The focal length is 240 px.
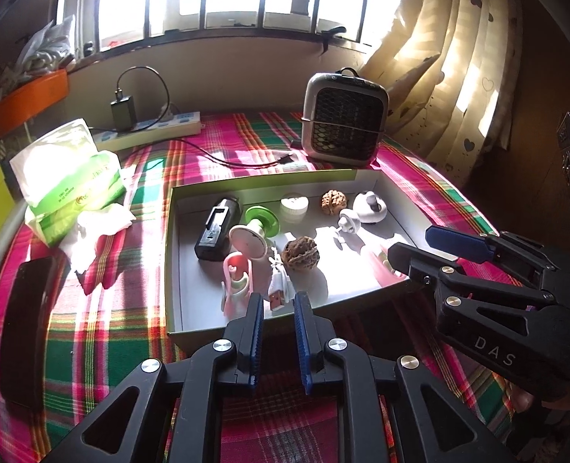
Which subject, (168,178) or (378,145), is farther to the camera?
(378,145)

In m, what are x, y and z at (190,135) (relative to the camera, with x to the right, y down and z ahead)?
(-0.171, -0.177, 0.382)

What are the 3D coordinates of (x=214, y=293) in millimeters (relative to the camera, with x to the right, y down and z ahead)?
(-54, 47, 169)

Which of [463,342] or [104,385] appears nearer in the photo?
[463,342]

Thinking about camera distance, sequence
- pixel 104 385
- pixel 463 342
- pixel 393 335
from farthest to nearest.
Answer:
pixel 393 335
pixel 104 385
pixel 463 342

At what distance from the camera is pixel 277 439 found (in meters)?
0.101

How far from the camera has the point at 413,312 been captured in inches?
6.86

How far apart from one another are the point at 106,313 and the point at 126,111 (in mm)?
371

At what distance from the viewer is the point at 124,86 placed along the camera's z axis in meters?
0.391

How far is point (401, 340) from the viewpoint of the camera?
15.5 cm

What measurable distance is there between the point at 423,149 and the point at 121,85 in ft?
2.927

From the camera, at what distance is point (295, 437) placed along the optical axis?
0.336 ft

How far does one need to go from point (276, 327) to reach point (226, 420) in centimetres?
7.1

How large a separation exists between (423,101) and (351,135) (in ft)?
1.397

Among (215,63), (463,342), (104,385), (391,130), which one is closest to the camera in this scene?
(463,342)

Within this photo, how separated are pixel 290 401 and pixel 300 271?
9.7cm

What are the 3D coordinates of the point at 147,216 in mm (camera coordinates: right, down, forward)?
(-147, -17, 223)

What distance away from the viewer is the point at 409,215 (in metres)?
0.234

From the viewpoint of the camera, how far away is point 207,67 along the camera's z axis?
17.48 inches

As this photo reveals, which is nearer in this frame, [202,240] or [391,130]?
[202,240]

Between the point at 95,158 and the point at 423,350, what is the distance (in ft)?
1.339

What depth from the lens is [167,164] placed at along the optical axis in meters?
0.302

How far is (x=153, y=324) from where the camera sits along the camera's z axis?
145 millimetres
